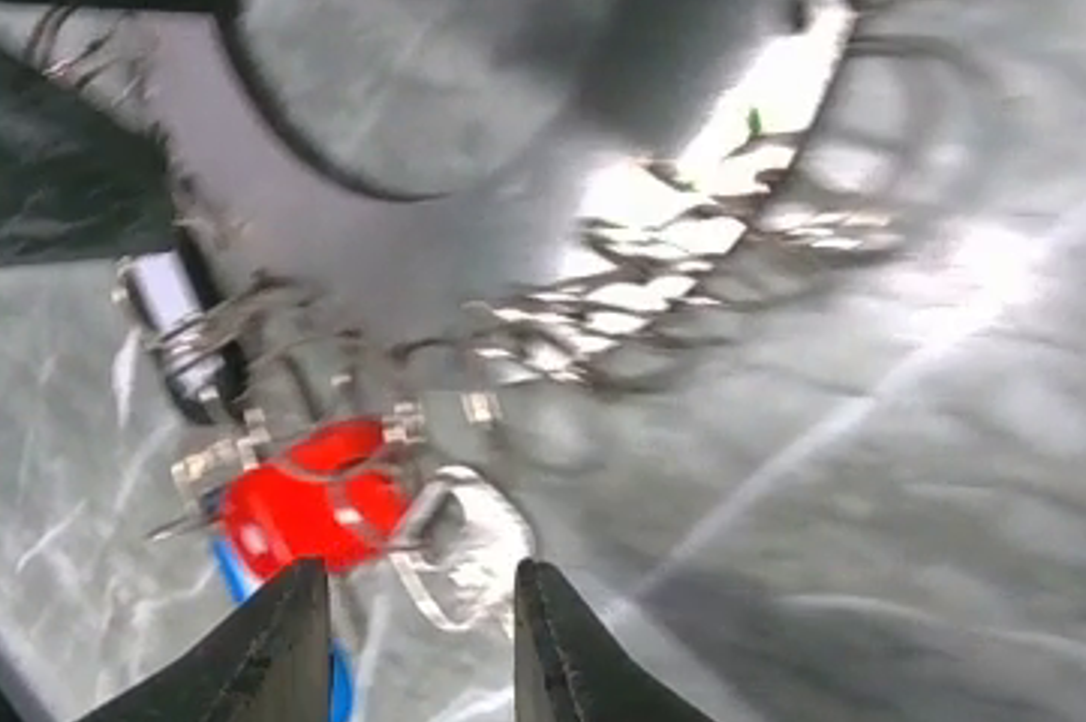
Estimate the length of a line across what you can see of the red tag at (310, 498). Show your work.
Actual size ≈ 2.2 cm
Opposite edges: (288, 452), (347, 571)
Size in pixels = √((347 − 288)² + (571 − 452)²) = 133 px
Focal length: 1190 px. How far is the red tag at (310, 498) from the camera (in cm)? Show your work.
Depth = focal length × actual size / size in pixels = 1190 × 2.2 / 133 = 19.7 cm
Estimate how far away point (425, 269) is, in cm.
17.3
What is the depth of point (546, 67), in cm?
14.9
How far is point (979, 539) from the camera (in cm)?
12.4
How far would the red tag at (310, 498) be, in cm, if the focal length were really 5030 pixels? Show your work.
Depth = focal length × actual size / size in pixels = 5030 × 2.2 / 133 = 83.2 cm
